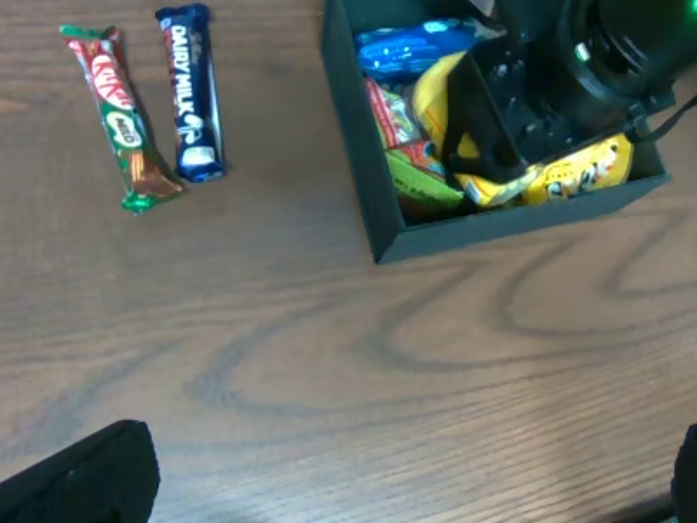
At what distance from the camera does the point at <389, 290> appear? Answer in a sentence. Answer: The point at <389, 290> appears at a camera distance of 41 centimeters.
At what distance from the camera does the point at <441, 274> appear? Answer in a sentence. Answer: The point at <441, 274> appears at a camera distance of 41 centimeters.
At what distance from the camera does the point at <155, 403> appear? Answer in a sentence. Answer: The point at <155, 403> appears at a camera distance of 37 centimeters.
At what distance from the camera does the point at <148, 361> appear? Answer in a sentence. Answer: The point at <148, 361> appears at a camera distance of 38 centimeters.
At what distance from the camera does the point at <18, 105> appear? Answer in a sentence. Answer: The point at <18, 105> appears at a camera distance of 41 centimeters.
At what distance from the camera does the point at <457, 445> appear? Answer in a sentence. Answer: The point at <457, 445> appears at a camera distance of 38 centimeters.
